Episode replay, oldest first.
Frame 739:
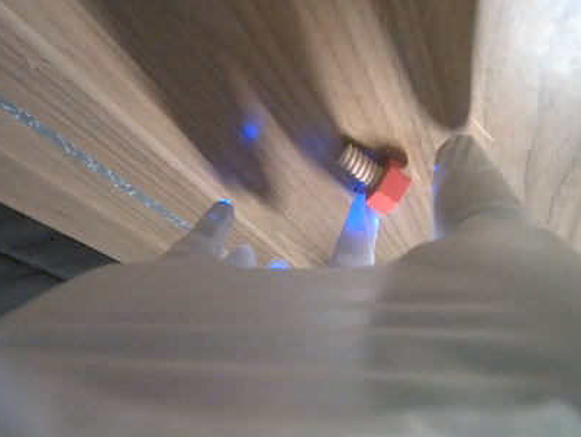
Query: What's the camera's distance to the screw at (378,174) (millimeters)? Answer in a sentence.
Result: The distance from the camera to the screw at (378,174) is 157 mm.
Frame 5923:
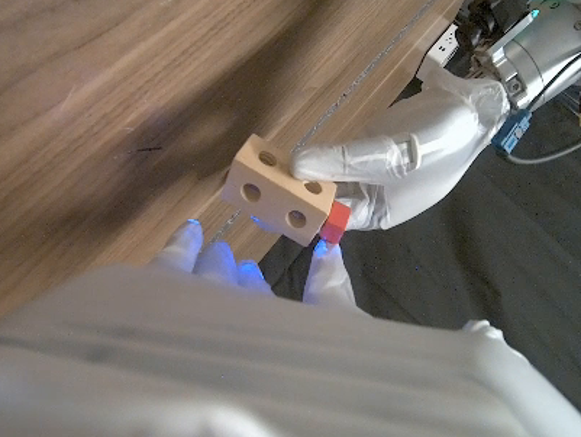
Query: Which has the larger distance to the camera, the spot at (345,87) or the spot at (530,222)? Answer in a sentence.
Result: Of the spot at (345,87) and the spot at (530,222), the one farther from the camera is the spot at (530,222).
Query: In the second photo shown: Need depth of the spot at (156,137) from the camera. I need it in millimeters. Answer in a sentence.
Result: Looking through the camera, the spot at (156,137) is about 236 mm away.
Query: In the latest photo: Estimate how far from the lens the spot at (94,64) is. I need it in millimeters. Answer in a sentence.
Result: The camera sees the spot at (94,64) at a depth of 172 mm.
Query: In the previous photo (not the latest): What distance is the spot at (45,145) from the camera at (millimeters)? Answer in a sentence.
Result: The distance from the camera to the spot at (45,145) is 249 mm.
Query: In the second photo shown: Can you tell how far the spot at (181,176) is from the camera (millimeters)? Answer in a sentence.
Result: The spot at (181,176) lies at roughly 285 mm from the camera.
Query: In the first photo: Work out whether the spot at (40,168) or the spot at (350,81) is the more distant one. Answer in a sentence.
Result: Depth comparison of the spot at (40,168) and the spot at (350,81): the farther is the spot at (40,168).
